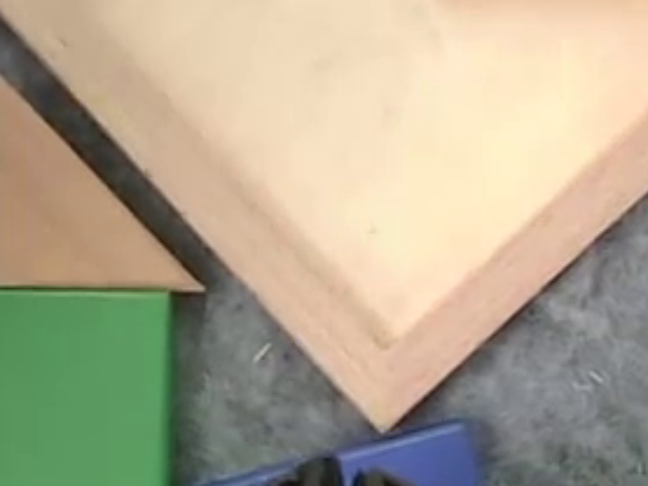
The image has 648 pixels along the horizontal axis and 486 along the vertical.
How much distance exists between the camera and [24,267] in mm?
184

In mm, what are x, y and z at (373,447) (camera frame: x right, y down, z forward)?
(8, 35, 182)

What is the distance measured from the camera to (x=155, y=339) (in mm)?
183

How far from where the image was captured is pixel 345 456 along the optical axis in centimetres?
18.1

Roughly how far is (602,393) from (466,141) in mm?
54

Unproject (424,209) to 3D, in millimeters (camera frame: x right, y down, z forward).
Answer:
(18, -6, 195)

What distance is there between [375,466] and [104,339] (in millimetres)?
51

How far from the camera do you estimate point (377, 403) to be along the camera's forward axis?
0.601ft

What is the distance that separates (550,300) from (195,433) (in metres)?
0.070

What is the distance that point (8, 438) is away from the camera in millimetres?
180

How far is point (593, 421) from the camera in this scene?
0.636 feet

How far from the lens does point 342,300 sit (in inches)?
7.48

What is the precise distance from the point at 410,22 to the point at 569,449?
0.085 metres

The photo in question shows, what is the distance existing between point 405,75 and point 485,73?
0.015m

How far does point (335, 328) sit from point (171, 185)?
0.038 m

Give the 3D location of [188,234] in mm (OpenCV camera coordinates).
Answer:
(-24, -1, 194)

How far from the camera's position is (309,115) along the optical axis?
0.196 meters

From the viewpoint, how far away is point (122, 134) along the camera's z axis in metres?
0.189
